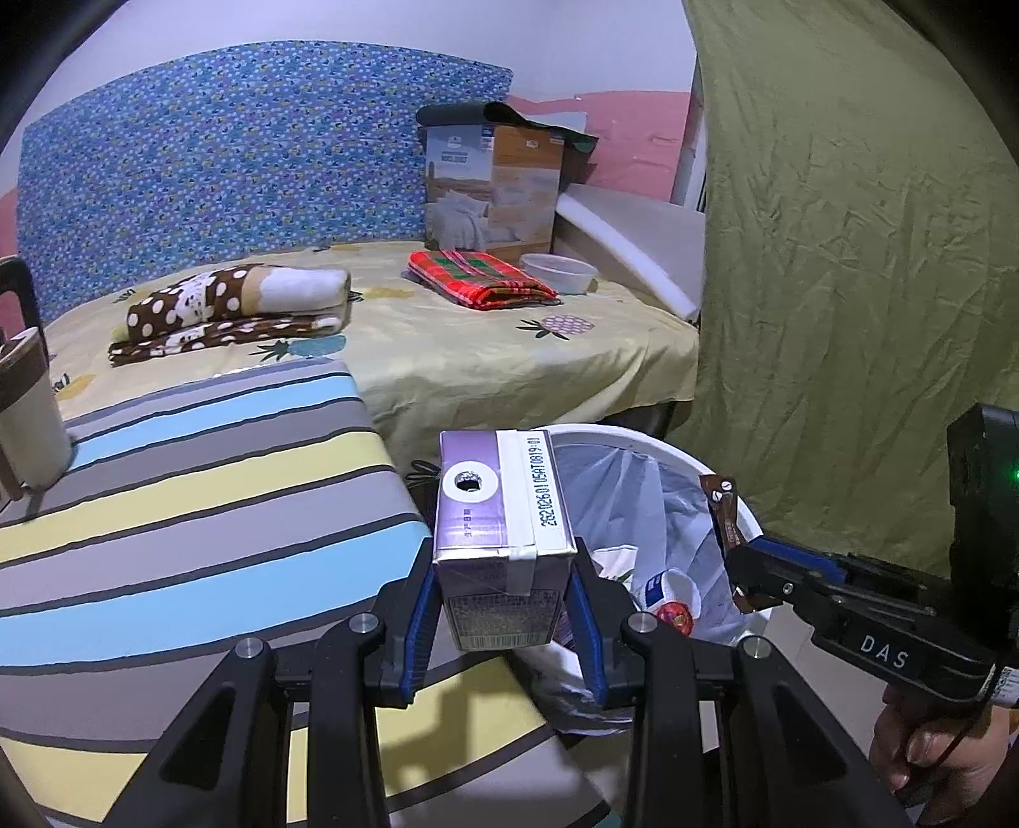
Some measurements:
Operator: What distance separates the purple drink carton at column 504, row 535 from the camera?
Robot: 9.6 centimeters
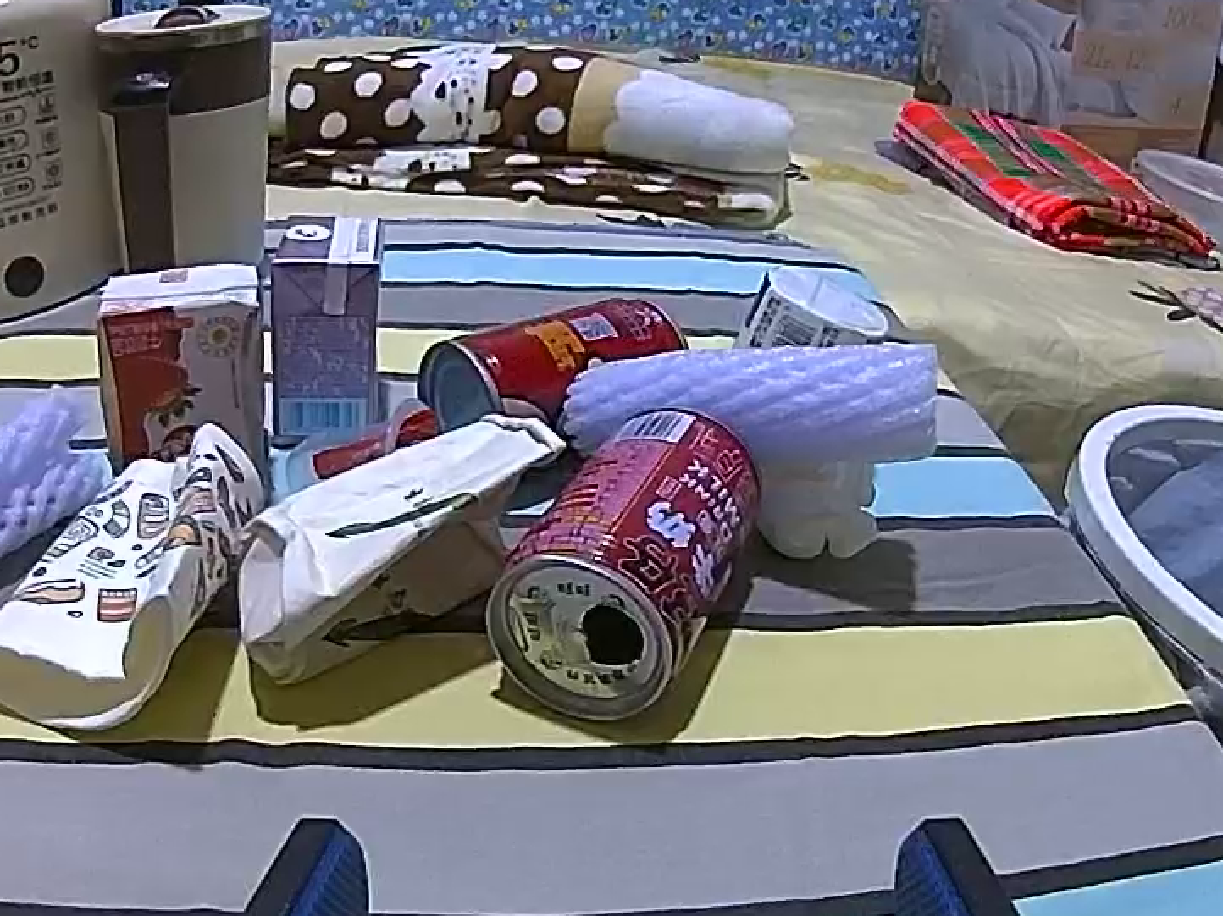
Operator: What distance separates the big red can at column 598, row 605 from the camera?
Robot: 24.4 centimeters
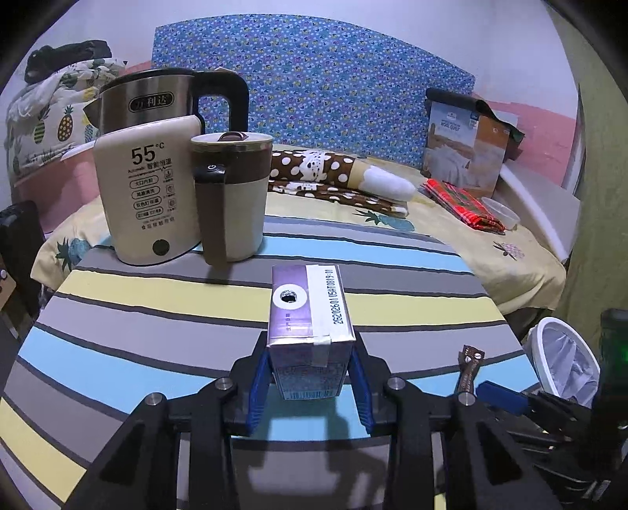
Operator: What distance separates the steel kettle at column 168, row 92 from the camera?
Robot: 15.6 centimeters
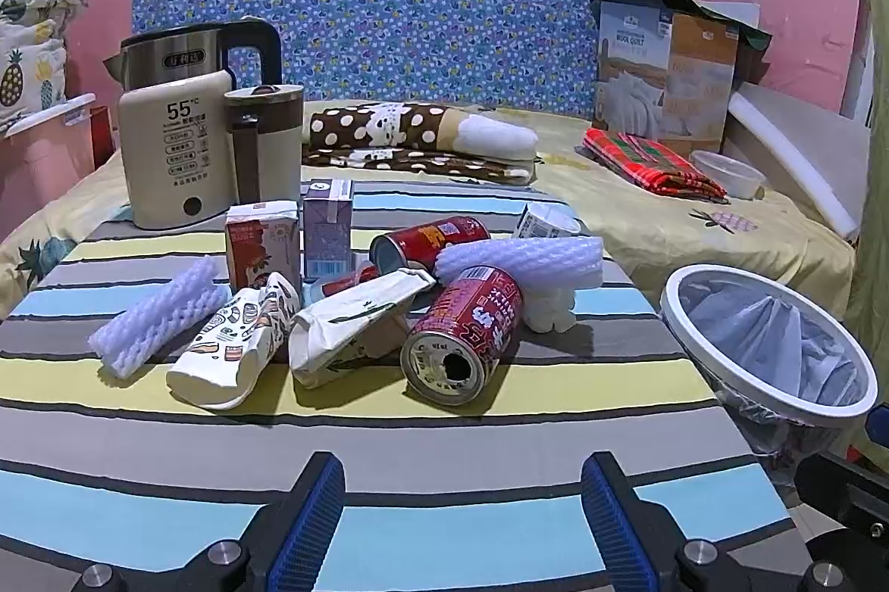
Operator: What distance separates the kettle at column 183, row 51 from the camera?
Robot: 33.4 centimeters
